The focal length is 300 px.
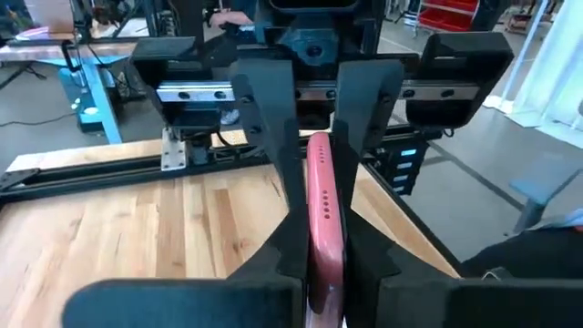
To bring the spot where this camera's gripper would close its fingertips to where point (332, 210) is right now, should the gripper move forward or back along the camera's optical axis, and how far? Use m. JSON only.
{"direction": "back", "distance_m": 0.022}

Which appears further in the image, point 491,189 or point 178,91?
point 491,189

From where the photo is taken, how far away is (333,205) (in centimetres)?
8.9

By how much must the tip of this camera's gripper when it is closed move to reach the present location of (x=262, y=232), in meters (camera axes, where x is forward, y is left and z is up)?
(0.420, 0.065, -0.100)

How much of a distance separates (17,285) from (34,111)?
2.962m

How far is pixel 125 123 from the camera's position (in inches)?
97.09

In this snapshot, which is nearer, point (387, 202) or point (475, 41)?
point (475, 41)

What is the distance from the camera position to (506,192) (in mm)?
2267

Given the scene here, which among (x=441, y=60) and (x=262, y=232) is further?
(x=262, y=232)

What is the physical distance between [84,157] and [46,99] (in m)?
2.892

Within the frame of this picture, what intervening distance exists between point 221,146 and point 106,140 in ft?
6.695

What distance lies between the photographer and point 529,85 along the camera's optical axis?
3349mm

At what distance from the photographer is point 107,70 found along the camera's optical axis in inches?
78.36

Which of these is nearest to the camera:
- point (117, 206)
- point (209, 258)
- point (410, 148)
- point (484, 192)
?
point (209, 258)

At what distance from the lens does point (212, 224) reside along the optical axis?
0.543 meters

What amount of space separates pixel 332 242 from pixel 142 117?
9.350 feet

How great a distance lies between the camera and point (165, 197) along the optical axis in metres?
0.599

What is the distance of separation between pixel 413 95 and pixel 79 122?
9.536 ft

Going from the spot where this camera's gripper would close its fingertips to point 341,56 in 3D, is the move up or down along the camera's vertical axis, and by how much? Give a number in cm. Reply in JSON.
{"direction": "up", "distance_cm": 7.9}

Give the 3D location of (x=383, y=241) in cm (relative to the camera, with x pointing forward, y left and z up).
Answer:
(7.4, -2.3, -1.9)

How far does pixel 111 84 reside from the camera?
209.6 centimetres

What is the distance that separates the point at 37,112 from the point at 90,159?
2.650 m

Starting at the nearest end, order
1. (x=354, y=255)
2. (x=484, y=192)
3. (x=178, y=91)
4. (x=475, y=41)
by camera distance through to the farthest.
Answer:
(x=354, y=255) < (x=475, y=41) < (x=178, y=91) < (x=484, y=192)

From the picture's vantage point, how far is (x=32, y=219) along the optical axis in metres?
0.534

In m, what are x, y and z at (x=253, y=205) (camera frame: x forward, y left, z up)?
(0.591, 0.080, -0.078)

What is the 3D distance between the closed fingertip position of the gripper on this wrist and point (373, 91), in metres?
0.074

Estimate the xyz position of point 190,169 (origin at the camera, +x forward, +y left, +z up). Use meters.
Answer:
(0.655, 0.229, -0.008)
